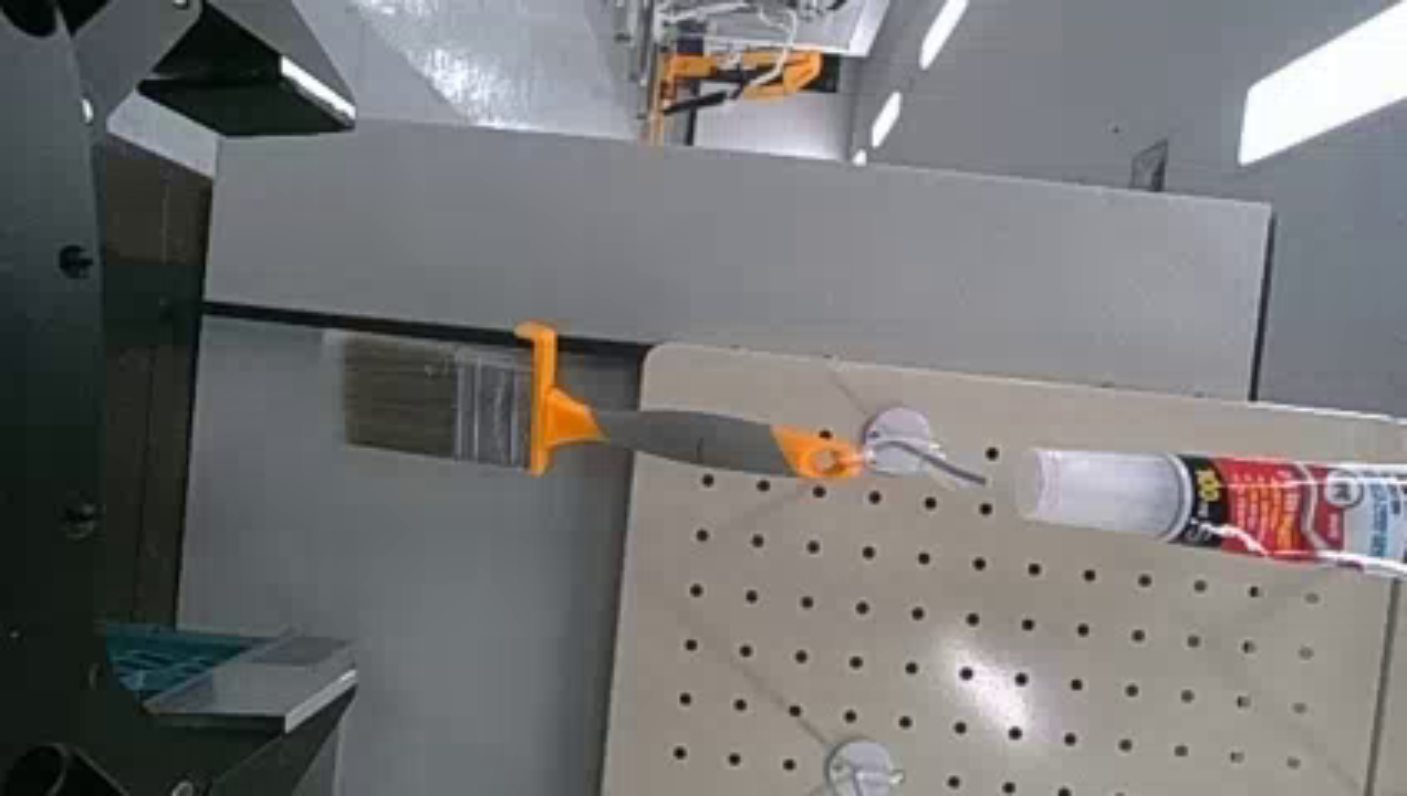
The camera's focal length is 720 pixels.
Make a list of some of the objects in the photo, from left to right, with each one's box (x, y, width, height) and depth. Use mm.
1. orange grey paintbrush: [329, 322, 537, 159], 308 mm
2. beige pegboard: [604, 345, 793, 451], 374 mm
3. caulk tube: [1015, 448, 392, 129], 269 mm

